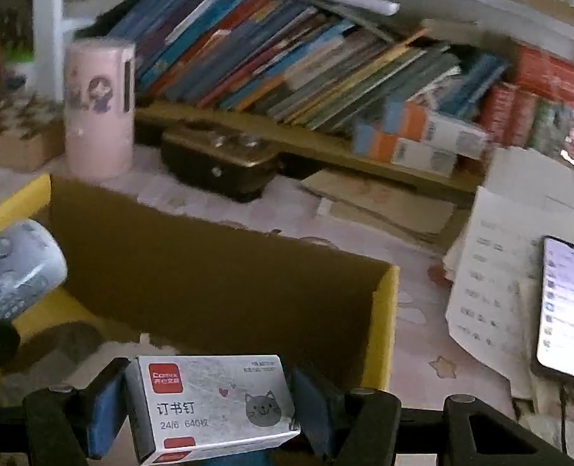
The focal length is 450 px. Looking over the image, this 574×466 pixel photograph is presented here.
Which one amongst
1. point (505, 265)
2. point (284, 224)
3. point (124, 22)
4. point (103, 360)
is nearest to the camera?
point (103, 360)

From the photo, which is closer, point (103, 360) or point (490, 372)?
point (103, 360)

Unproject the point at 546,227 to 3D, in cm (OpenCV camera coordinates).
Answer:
(28.7, -1.0, 44.5)

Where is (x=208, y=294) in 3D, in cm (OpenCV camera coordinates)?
(-5.1, 4.0, 29.5)

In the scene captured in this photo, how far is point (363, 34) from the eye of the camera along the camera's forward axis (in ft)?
1.96

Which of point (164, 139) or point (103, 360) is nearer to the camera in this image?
point (103, 360)

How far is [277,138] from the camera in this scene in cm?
62.6

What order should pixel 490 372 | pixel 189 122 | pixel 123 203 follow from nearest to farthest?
1. pixel 123 203
2. pixel 490 372
3. pixel 189 122

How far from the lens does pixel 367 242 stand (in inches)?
19.94

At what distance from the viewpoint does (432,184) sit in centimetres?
61.1

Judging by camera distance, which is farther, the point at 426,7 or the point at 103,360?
the point at 426,7

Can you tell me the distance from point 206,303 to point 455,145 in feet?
1.45

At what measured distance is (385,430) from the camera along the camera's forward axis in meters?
0.08

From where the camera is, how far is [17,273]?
153 mm

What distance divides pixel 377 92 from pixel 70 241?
0.48 metres

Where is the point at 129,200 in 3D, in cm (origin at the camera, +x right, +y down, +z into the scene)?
(-9.8, -2.1, 27.5)

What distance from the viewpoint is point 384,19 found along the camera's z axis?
0.60 m

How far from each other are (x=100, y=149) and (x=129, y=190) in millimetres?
60

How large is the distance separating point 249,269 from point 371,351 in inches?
3.73

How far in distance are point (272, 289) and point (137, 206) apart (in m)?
0.10

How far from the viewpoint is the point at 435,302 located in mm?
436

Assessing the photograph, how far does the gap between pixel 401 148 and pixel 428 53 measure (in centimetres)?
14.4

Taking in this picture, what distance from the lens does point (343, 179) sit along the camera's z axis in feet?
2.03
